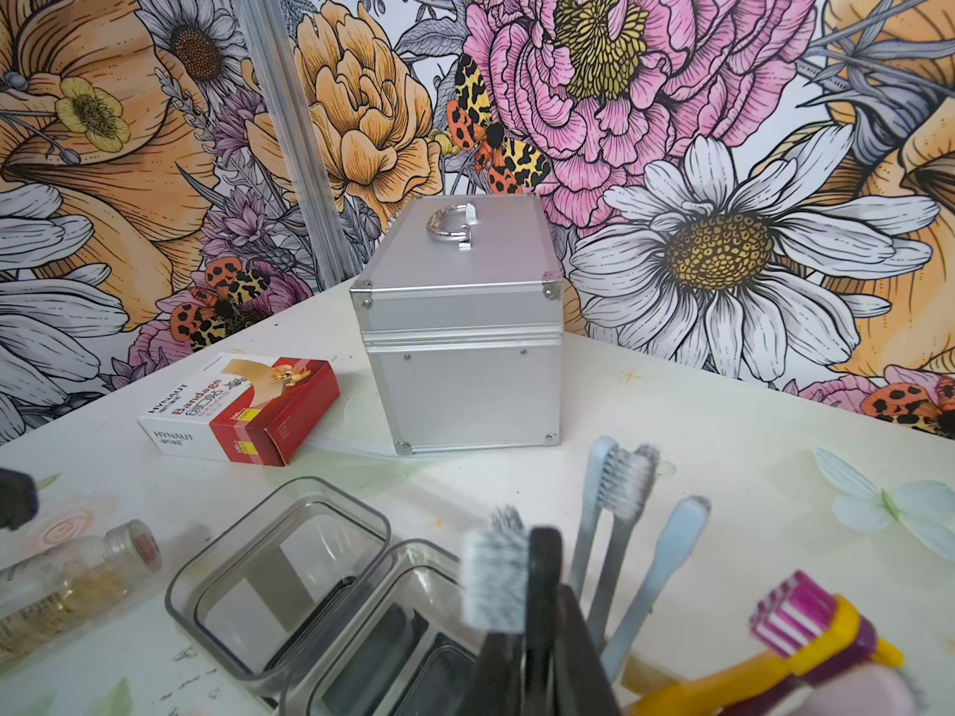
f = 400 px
I need to line up with the yellow-handled toothbrush near [796, 632]. How far sideways, in cm? Answer in a sentence.

The sideways correction needed to align the end effector with the yellow-handled toothbrush near [796, 632] is 6.5 cm to the right.

Where does the red-and-white bandage box near [245, 405] sit, left or right, with respect to the gripper? Answer in a sentence.

The red-and-white bandage box near [245, 405] lies to the gripper's left.

What forward advance puts the fingertips level with the red-and-white bandage box near [245, 405], in cm? Answer in a sentence.

Looking down the gripper's axis, the fingertips are behind the red-and-white bandage box near [245, 405] by 25.6 cm.

